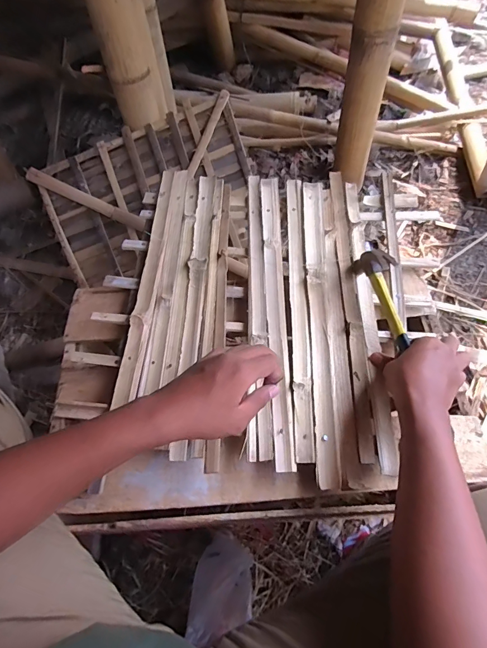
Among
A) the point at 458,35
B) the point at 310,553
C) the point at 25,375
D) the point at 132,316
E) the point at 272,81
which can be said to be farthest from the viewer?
the point at 458,35

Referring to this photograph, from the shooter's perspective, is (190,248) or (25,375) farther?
(25,375)

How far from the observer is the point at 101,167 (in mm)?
919

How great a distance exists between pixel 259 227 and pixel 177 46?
1086 millimetres

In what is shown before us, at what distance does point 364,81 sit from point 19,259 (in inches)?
40.51

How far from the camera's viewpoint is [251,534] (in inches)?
28.96

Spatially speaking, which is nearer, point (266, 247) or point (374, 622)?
point (374, 622)

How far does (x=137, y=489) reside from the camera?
1.577ft

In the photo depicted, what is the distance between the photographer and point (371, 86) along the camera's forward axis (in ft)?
2.998

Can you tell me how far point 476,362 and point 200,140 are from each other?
0.849 meters

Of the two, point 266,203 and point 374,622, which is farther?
point 266,203

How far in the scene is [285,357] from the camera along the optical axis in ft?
1.728

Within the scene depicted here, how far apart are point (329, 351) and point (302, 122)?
894mm

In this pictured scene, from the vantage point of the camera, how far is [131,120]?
872 millimetres

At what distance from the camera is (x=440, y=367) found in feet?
1.430

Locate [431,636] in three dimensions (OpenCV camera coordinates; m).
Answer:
(0.144, 0.239, 0.285)

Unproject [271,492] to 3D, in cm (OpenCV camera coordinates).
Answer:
(3.6, 21.5, 47.6)

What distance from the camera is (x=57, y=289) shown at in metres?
1.041

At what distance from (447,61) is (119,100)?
1.221 metres

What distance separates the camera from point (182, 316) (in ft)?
1.860

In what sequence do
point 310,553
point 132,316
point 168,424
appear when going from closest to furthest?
point 168,424 < point 132,316 < point 310,553

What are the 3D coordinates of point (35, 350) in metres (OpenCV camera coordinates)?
(-0.504, 0.064, 0.903)

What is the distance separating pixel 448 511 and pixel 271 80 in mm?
1642
